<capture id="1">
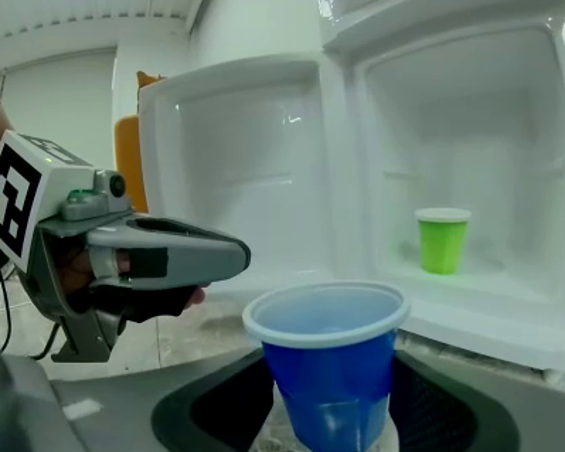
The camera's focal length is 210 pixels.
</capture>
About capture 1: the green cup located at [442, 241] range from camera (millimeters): 215
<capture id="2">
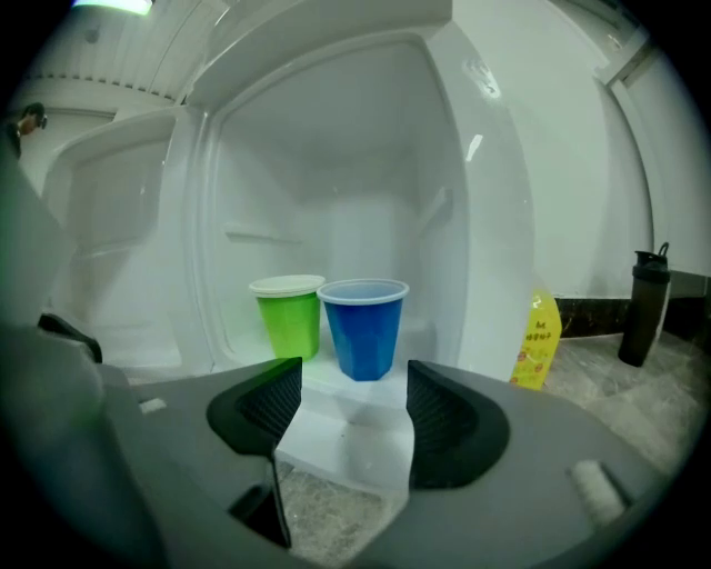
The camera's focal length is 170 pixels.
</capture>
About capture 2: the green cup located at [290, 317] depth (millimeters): 137
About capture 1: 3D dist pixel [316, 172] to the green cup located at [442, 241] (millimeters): 198
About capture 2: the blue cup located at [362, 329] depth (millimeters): 111
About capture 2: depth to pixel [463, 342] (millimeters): 74
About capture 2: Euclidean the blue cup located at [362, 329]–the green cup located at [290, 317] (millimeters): 66
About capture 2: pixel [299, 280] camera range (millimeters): 170
